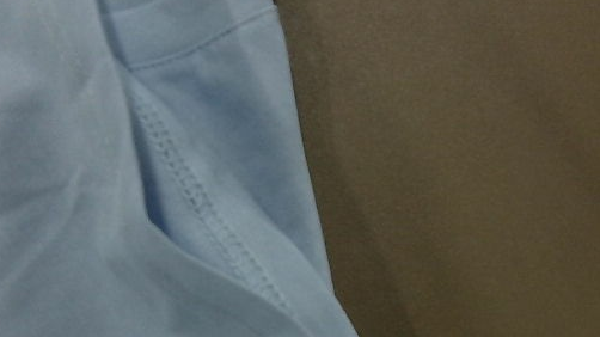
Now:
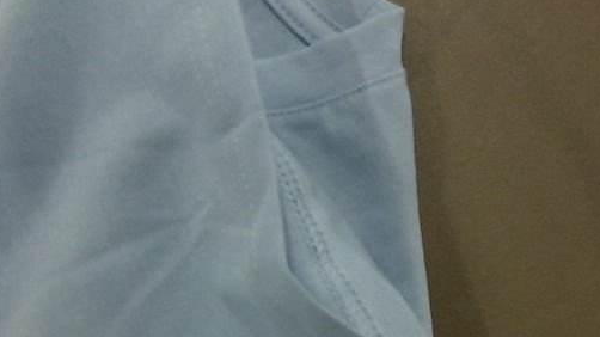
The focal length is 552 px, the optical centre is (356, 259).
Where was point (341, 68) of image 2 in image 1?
[208, 11]
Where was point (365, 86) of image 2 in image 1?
[234, 27]
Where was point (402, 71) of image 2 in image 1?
[272, 6]
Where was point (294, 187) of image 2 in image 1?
[169, 140]
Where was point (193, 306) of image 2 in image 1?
[74, 276]
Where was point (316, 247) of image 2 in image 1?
[194, 201]
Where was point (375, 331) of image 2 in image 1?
[267, 282]
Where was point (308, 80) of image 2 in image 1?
[175, 26]
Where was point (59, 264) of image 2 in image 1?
out of view
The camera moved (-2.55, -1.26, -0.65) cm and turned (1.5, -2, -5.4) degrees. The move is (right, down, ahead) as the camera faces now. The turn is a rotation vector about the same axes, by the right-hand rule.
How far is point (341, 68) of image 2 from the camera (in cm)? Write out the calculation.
Same point in image 1: (208, 11)
Lens distortion: small
With the camera's turn undone = (208, 11) rotated by (-1.5, 2, 5.4) degrees = (253, 18)
Parallax in x = 253 - 341 = -88 px
Pixels from centre = 253 - 356 = -103 px
Depth = (focal length * move right - pixels from centre * move ahead) / parallax = (552 * (-2.55) - (-103) * (-0.65)) / (-88) = (-1407.6 - 66.95) / (-88) = -1474.55 / (-88) = 16.8 cm
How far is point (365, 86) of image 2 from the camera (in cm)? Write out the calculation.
Same point in image 1: (234, 27)
Lens distortion: small
With the camera's turn undone = (234, 27) rotated by (-1.5, 2, 5.4) degrees = (276, 36)
Parallax in x = 276 - 365 = -89 px
Pixels from centre = 276 - 356 = -80 px
Depth = (focal length * move right - pixels from centre * move ahead) / parallax = (552 * (-2.55) - (-80) * (-0.65)) / (-89) = (-1407.6 - 52) / (-89) = -1459.6 / (-89) = 16.4 cm
